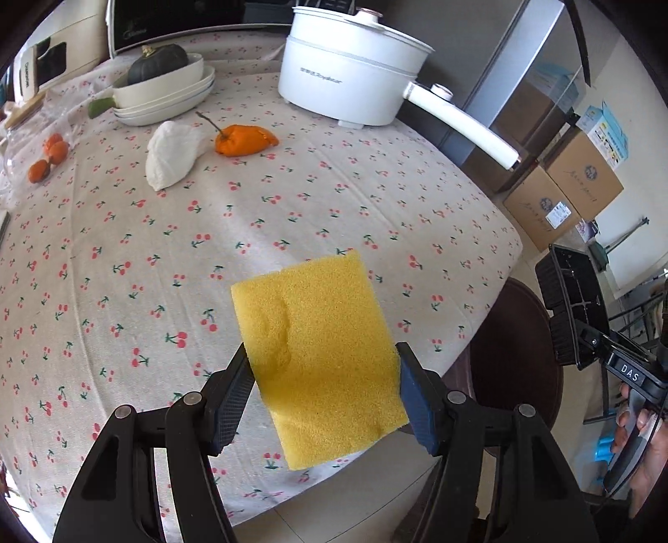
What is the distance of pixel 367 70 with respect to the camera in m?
0.256

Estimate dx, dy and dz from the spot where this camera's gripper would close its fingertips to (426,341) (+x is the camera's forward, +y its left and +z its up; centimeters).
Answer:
(6.3, -8.2, -1.4)

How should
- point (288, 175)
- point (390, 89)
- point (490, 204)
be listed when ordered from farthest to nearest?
point (490, 204), point (390, 89), point (288, 175)

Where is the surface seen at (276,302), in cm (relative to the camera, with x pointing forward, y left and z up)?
(11.0, 2.2, -0.9)

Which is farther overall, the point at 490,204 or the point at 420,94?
the point at 490,204

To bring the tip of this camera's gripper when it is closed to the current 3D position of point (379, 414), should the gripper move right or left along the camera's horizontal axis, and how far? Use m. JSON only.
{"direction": "right", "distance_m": 0.024}

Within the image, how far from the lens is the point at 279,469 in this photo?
13.0cm

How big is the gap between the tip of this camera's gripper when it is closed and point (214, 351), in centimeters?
8.3

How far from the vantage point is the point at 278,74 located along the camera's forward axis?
0.386m

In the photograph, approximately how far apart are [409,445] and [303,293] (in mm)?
504

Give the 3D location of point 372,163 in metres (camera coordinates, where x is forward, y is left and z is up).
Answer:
(0.305, -0.060, 0.153)

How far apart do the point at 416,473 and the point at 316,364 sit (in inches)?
20.52

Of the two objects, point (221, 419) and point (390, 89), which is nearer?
point (221, 419)

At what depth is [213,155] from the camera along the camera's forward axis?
242mm

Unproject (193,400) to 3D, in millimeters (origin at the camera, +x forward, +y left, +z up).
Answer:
(72, 45, -40)

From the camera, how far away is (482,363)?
17.55 inches

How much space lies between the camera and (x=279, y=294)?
0.366ft

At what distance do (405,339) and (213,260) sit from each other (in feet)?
0.537

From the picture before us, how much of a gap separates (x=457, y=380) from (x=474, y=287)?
10.0cm

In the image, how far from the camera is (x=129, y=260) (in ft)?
0.560

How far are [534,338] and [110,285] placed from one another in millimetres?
580

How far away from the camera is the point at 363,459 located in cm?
40.8

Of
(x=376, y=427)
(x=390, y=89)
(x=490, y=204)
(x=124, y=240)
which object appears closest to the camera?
(x=376, y=427)

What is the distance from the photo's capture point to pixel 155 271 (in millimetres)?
174

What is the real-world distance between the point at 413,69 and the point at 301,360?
412mm

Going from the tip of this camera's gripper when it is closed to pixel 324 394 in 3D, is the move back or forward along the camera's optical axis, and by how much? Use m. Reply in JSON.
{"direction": "back", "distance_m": 0.027}
